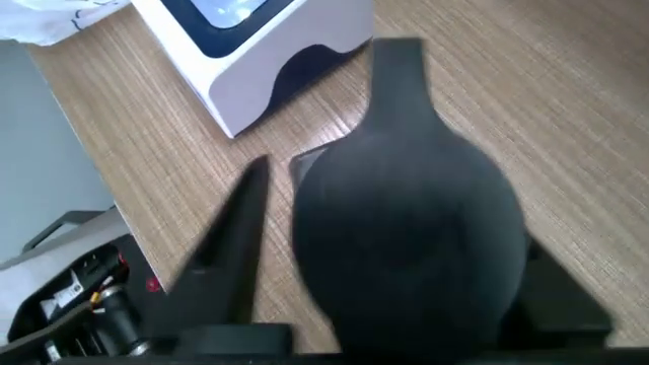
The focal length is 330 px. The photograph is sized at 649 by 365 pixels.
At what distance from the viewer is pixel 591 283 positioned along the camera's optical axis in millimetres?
157

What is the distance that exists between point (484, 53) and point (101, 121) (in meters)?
0.24

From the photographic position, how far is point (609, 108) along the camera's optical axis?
17.7cm

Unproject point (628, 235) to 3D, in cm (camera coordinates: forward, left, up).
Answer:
(16.0, -14.8, -2.6)

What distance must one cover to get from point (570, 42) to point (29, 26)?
13.55 inches

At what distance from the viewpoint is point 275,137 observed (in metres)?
0.20

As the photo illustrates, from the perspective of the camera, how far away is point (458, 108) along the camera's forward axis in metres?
0.19

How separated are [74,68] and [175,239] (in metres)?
0.15

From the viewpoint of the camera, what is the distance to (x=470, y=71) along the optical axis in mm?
194

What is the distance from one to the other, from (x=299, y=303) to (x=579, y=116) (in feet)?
0.59

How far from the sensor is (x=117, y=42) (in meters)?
0.23

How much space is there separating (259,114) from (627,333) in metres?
0.21

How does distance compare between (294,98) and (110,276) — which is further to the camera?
(110,276)

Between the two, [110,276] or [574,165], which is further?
[110,276]

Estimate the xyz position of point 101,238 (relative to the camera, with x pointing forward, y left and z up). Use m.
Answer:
(0.738, 0.503, -0.128)

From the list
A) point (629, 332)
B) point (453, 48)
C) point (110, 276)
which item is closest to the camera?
point (629, 332)

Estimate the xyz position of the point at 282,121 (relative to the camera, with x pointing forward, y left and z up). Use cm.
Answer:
(19.9, 2.5, 3.7)

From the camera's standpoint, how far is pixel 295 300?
6.72 inches

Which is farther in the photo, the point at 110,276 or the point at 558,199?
the point at 110,276

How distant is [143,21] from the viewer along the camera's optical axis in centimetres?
23.3

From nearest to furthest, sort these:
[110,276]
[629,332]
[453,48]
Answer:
[629,332] < [453,48] < [110,276]

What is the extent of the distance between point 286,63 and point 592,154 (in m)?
0.17

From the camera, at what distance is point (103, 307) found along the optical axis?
717mm
